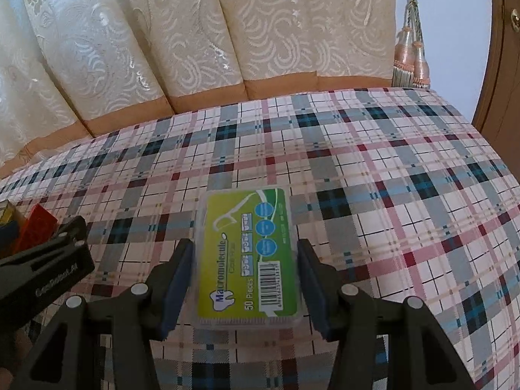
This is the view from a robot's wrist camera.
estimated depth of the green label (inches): 3.9
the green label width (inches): 1.7
